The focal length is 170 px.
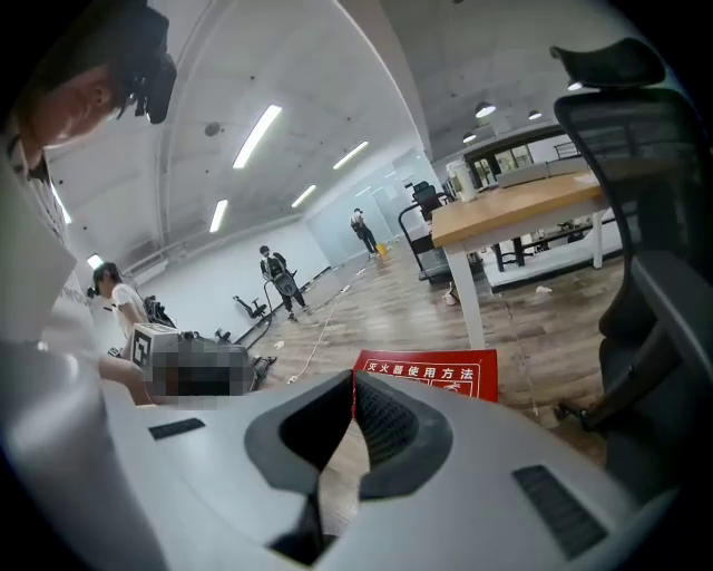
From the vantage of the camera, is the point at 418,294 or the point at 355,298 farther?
the point at 355,298

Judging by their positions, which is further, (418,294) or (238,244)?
(238,244)

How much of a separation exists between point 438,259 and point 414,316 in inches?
27.72

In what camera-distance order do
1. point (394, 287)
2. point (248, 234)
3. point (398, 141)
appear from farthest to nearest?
point (248, 234) > point (398, 141) > point (394, 287)

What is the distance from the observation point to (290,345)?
2.24 m

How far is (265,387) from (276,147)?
4.74 m

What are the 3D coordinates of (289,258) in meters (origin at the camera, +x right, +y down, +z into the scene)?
(-2.452, -1.106, 5.884)

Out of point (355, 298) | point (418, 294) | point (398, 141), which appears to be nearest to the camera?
point (418, 294)

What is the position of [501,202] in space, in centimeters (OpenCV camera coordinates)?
(43.2, -25.5, 37.6)

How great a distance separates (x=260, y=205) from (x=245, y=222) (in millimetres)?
912

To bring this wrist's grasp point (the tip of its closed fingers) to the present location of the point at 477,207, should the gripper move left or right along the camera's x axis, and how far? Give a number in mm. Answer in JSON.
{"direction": "right", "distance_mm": 414}

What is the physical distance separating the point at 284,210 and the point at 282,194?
1.977 ft

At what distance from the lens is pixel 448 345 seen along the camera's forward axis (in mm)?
977

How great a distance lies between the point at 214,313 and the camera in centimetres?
383.3

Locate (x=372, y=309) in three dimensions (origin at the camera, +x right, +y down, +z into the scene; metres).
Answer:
(0.191, 0.245, 1.946)

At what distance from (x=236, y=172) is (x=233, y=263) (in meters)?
2.66

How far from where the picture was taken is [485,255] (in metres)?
1.38

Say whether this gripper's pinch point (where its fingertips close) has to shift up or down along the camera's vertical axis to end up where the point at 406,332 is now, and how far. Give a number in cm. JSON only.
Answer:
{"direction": "down", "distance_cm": 30.4}

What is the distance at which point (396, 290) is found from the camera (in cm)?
204.8

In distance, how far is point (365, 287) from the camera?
2.73 m

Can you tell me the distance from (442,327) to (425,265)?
76.5 cm

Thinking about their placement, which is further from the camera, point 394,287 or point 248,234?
point 248,234

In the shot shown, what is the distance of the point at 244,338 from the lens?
416.3cm

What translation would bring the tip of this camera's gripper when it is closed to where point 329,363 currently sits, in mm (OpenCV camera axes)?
(-239, 628, 1354)

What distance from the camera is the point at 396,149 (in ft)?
14.00

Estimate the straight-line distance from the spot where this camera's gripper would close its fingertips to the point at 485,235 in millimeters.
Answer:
429

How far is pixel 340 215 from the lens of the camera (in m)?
5.87
